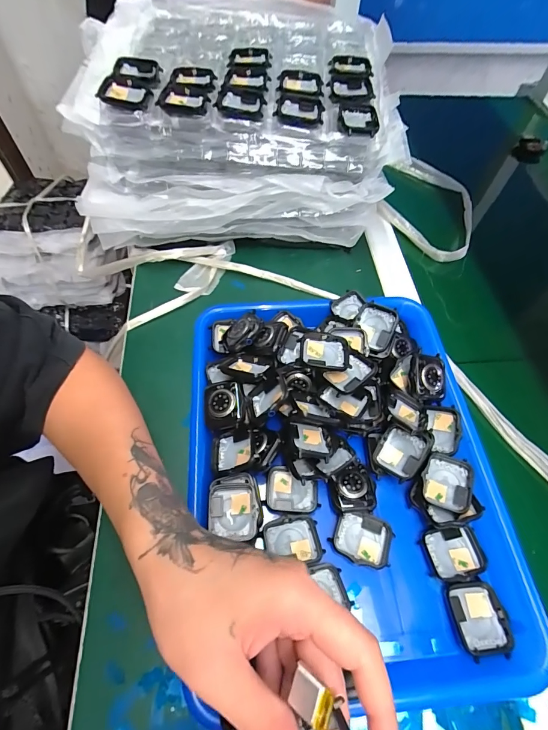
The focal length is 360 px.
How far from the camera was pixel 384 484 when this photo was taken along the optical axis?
320 mm

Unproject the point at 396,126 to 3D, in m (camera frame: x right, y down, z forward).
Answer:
(0.125, -0.243, 0.366)

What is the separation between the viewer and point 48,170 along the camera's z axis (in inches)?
47.31

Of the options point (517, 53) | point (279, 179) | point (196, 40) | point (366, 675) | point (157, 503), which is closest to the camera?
point (366, 675)

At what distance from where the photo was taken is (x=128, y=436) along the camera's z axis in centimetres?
26.0

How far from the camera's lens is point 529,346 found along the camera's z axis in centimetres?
95.1

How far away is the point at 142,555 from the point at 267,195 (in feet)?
1.182

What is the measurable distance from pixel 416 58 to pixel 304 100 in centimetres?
103.5

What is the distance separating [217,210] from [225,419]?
0.245m

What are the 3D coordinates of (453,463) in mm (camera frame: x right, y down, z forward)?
(152, 84, 305)

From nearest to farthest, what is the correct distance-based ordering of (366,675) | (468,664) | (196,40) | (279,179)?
(366,675) → (468,664) → (279,179) → (196,40)

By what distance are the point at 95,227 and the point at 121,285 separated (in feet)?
2.347

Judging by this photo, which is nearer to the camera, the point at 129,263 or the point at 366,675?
the point at 366,675

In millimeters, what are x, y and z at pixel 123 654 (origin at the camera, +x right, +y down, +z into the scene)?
(-107, 205, 255)

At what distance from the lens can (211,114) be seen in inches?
13.56

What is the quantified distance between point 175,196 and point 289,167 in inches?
5.26

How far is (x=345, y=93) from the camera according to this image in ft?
1.234

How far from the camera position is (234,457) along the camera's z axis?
0.310m

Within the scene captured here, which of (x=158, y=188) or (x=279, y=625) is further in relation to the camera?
(x=158, y=188)

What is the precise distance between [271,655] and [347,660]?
5.6 cm

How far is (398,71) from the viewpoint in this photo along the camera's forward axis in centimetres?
110.2

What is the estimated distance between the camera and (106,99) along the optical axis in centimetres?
35.3

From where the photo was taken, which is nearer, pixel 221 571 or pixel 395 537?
pixel 221 571
